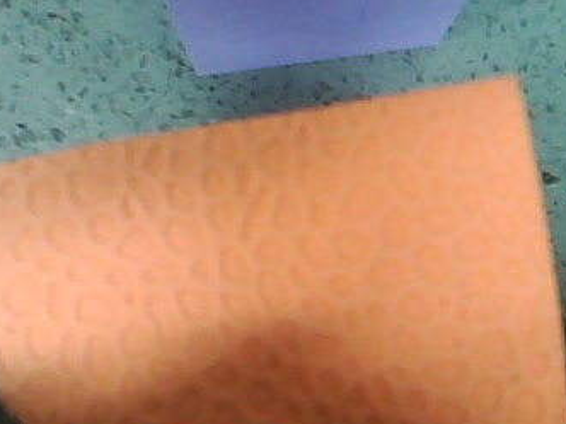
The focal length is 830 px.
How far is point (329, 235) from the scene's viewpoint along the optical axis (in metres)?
0.087

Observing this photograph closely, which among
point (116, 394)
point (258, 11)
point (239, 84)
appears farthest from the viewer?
point (239, 84)

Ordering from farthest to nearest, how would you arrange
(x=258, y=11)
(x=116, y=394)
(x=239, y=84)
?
(x=239, y=84)
(x=258, y=11)
(x=116, y=394)

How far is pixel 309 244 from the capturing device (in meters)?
0.087

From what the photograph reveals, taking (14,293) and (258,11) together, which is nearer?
(14,293)

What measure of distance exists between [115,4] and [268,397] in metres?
0.139

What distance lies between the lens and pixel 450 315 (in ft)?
0.286

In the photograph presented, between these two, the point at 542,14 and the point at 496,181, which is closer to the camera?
the point at 496,181

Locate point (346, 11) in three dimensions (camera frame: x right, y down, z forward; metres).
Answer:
(0.013, -0.040, 0.163)

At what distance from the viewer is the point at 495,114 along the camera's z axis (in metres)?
0.088

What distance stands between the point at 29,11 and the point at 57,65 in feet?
0.050

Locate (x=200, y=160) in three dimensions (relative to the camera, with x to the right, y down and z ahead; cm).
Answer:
(-0.9, -0.5, 8.8)

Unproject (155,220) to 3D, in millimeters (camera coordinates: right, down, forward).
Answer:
(-13, 1, 87)

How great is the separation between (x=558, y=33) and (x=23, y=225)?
151 millimetres

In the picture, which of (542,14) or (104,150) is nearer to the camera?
(104,150)

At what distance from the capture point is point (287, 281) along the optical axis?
8.7 centimetres

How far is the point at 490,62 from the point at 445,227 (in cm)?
12.0

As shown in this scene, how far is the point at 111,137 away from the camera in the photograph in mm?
197

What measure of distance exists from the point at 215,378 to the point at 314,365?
0.034 feet

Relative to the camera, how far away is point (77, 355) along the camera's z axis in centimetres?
8.7

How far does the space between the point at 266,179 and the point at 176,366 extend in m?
0.021

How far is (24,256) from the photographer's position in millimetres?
88

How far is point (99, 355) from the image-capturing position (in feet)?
0.286
